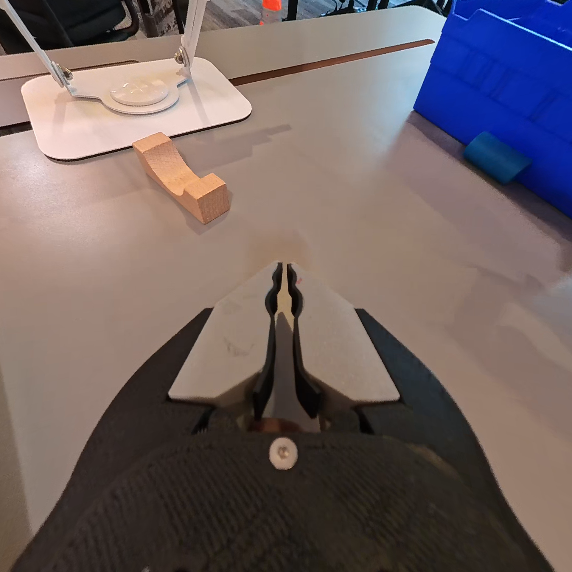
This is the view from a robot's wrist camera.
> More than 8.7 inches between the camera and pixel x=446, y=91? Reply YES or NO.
YES
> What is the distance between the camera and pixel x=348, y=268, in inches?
8.0 inches
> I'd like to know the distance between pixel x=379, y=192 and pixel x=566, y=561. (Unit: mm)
278 millimeters
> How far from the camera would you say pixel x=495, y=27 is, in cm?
23.3 centimeters
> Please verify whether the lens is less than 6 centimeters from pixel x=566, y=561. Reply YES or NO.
NO
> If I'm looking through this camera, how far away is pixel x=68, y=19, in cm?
102.4 centimeters
